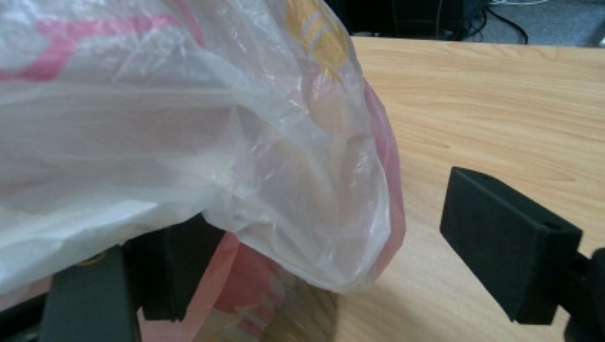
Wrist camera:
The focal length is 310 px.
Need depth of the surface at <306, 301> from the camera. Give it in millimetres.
252 mm
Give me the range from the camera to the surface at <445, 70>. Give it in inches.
15.4 in
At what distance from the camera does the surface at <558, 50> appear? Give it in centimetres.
34.6 cm
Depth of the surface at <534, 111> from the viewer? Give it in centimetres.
30.0 cm
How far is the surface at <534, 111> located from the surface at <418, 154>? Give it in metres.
0.117 m
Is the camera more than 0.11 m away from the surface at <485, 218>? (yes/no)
No
